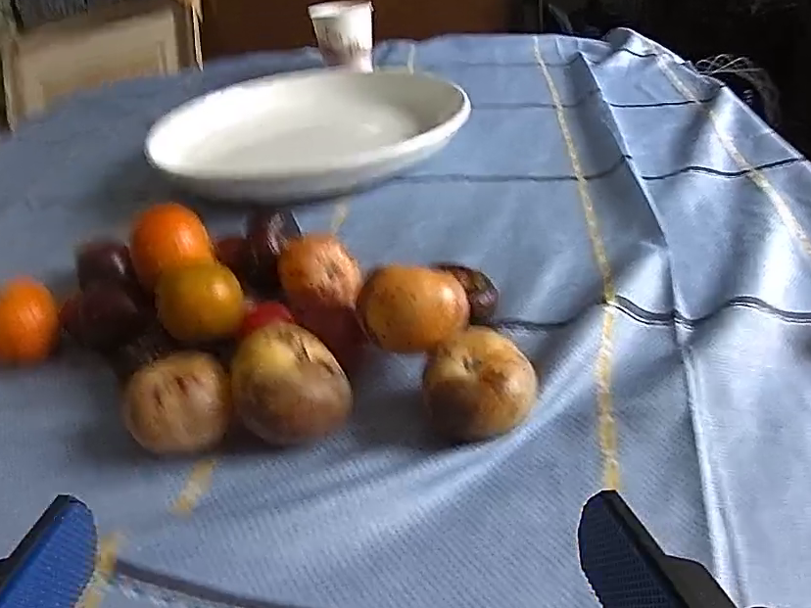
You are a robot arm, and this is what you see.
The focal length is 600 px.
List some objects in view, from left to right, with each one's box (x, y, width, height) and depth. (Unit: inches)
brown potato: [122, 351, 110, 104]; 8.3 in
white plate: [146, 69, 324, 135]; 19.7 in
brown potato: [231, 322, 121, 123]; 8.3 in
brown potato: [277, 234, 85, 73]; 11.1 in
white paper cup: [309, 1, 64, 70]; 24.5 in
brown potato: [358, 265, 112, 88]; 9.0 in
brown potato: [422, 326, 116, 116]; 8.2 in

